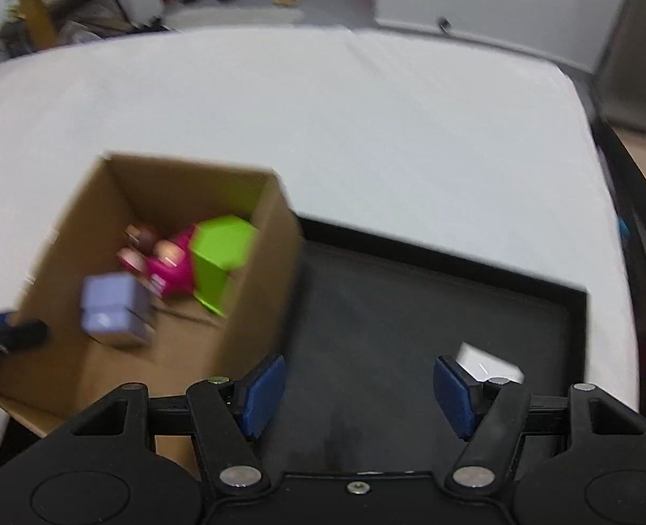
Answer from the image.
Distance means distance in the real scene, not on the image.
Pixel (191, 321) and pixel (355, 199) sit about eighteen centimetres from each other.
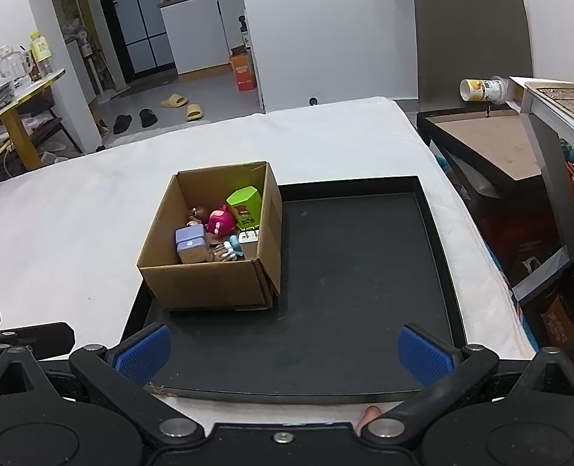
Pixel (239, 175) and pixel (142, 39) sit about three hundred thirty-four centimetres from each other.
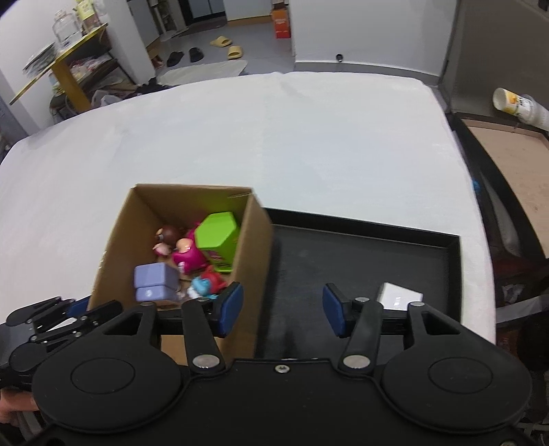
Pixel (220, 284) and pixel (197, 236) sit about six centimetres from each other.
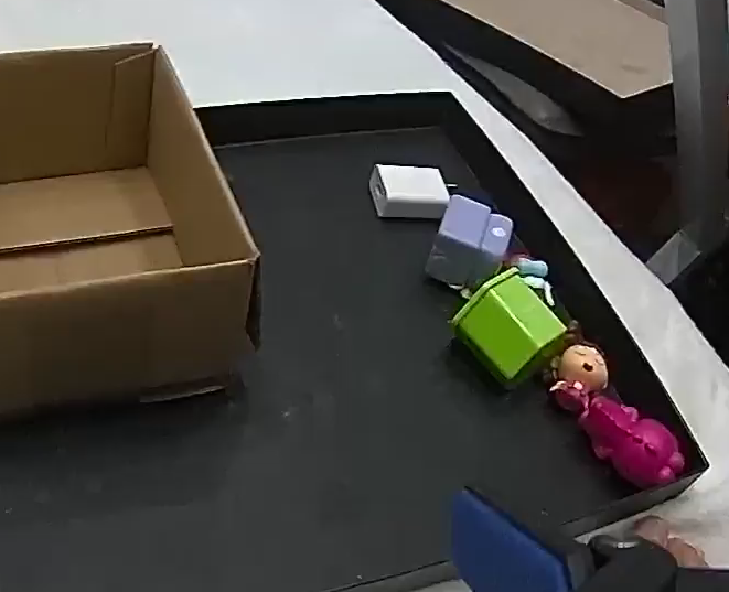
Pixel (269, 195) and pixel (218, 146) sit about six centimetres from each other.
